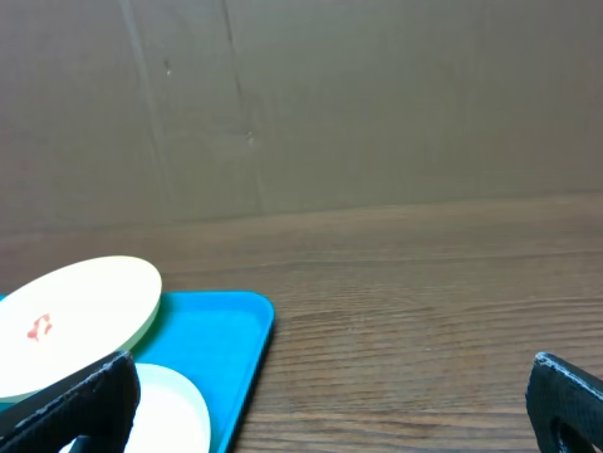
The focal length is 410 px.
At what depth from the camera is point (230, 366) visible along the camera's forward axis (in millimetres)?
356

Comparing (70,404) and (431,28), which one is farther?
(431,28)

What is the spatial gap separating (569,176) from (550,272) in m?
0.23

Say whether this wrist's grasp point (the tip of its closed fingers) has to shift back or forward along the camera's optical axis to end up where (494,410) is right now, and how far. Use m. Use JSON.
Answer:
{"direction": "forward", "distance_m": 0.181}

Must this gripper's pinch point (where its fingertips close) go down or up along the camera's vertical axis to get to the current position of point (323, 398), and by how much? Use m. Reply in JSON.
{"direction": "down", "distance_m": 0.097}

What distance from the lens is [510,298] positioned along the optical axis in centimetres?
37.9

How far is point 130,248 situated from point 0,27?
35.3 centimetres

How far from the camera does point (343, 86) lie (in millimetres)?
552

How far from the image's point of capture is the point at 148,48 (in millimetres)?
573

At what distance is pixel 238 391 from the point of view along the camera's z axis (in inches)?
12.94

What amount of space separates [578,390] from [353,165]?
1.775 feet

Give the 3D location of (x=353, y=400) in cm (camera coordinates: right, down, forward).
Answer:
(4.0, 13.1, 30.5)

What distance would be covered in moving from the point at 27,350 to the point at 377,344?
1.099ft

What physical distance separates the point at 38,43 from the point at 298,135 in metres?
0.39

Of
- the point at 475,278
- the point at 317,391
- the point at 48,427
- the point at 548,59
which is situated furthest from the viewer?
the point at 548,59

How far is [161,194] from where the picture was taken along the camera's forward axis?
2.201 feet

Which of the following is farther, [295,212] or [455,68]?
[295,212]

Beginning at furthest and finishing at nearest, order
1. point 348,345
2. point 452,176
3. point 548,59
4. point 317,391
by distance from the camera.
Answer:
point 452,176
point 548,59
point 348,345
point 317,391

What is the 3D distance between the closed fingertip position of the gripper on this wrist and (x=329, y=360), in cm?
26.5

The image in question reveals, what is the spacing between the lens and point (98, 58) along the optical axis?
23.24 inches

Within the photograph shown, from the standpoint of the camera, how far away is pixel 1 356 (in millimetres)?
402

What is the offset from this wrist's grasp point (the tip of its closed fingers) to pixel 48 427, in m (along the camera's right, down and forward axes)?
(-0.048, -0.002, -0.025)

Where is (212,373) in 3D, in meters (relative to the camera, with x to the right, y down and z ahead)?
(-0.075, 0.125, 0.353)

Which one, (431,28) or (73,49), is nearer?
(431,28)

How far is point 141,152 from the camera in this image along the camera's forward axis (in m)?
0.64

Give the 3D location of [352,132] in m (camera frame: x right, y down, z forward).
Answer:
(0.074, -0.134, 0.579)

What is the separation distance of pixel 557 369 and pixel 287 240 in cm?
48.6
